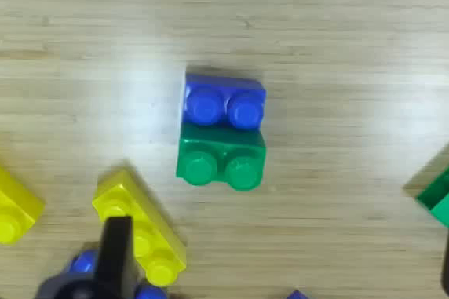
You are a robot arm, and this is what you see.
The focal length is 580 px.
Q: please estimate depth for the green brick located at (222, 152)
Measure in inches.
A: Roughly 16.2 in.
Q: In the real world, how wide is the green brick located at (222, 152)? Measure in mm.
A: Roughly 41 mm.
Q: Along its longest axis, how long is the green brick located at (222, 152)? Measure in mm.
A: Roughly 60 mm.
